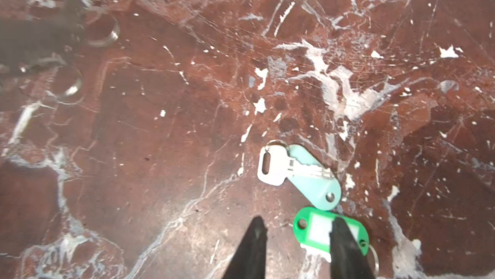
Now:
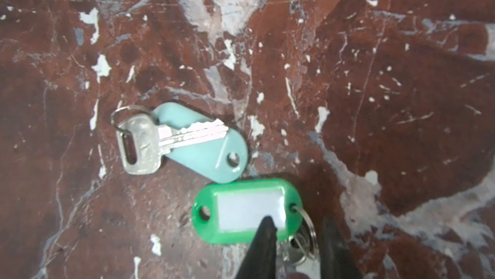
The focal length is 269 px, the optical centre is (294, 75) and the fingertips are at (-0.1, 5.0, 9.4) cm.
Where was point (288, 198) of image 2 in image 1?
[360, 235]
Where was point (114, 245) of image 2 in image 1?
[234, 221]
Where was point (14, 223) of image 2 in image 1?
[171, 181]
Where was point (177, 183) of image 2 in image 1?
[288, 197]
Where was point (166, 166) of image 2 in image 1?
[284, 184]
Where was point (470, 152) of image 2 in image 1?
[484, 252]
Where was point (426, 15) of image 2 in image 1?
[475, 156]
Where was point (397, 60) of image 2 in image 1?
[450, 176]
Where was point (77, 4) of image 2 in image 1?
[255, 62]
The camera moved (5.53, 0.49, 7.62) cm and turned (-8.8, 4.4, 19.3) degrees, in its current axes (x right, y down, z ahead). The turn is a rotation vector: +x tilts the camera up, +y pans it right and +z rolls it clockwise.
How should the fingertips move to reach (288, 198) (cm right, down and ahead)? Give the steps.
In image 1: (360, 235)
Lens distortion: small
With the camera's turn undone = (360, 235) rotated by (8.8, -4.4, -19.3) degrees = (373, 157)
Disparity in x = 373 - 288 = 85 px
Pixels from centre = 373 - 294 = 79 px
Depth = (focal length * move right - pixels from centre * move ahead) / disparity = (269 * 5.53 - 79 * 7.62) / 85 = (1487.57 - 601.98) / 85 = 885.59 / 85 = 10.4 cm
Right of the camera: about -0.2 cm
Down from the camera: about 4.4 cm
Offset = (right, down, depth) - fingertips = (-0.2, 4.4, 10.4) - (-0.1, 5.0, 9.4) = (-0.1, -0.6, 1.0) cm
Would closing now pinch that exact spot? maybe
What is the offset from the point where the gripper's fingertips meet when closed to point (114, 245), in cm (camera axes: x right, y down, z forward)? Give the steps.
In image 1: (234, 221)
Lens distortion: small
With the camera's turn undone = (234, 221) rotated by (8.8, -4.4, -19.3) degrees = (260, 187)
Disparity in x = 260 - 114 = 146 px
Pixels from centre = 260 - 294 = -34 px
Depth = (focal length * move right - pixels from centre * move ahead) / disparity = (269 * 5.53 - (-34) * 7.62) / 146 = (1487.57 - (-259.08)) / 146 = 1746.65 / 146 = 12.0 cm
Right of the camera: about -8.1 cm
Down from the camera: about 7.1 cm
Offset = (right, down, depth) - fingertips = (-8.1, 7.1, 12.0) - (-0.1, 5.0, 9.4) = (-8.0, 2.1, 2.6) cm
Would closing now pinch that exact spot? no
